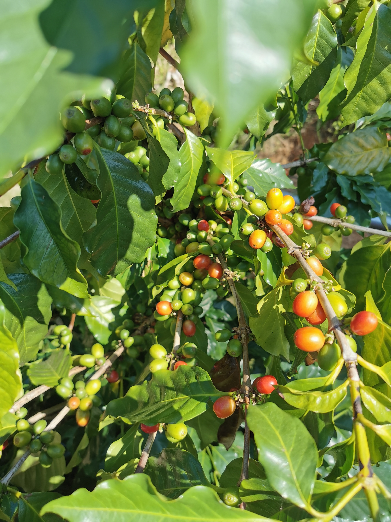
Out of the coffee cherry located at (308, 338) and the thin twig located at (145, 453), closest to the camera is the coffee cherry.
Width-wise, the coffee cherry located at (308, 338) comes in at 0.5 in.
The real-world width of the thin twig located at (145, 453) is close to 0.2 in.
